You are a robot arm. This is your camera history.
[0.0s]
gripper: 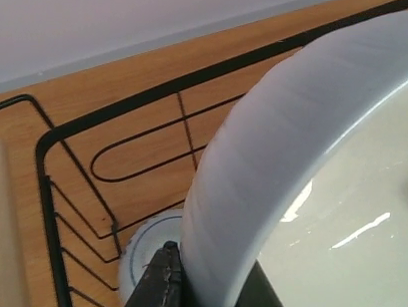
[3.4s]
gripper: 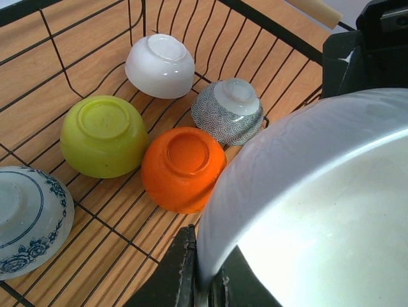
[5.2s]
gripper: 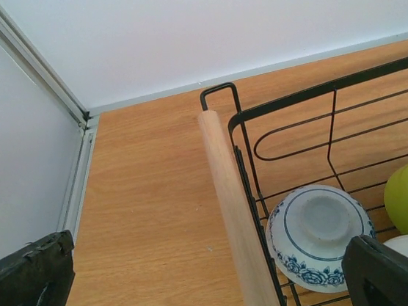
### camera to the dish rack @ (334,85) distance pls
The dish rack @ (334,85) sits about 28.8cm away.

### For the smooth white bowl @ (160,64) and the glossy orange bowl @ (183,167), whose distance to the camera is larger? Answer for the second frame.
The smooth white bowl sits farther back.

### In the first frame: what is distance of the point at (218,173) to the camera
Roughly 8.1cm from the viewpoint.

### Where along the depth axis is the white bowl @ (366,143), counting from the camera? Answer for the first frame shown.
Approximately 12.7cm.

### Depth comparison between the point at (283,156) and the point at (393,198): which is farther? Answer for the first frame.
That would be the point at (393,198).

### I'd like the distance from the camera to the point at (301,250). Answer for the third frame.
28.3cm from the camera.

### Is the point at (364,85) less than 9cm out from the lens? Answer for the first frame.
yes

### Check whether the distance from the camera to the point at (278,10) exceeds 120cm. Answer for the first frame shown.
no

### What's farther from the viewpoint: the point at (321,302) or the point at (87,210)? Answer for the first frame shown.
Looks like the point at (87,210).

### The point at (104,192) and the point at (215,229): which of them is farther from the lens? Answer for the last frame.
Farther: the point at (104,192)

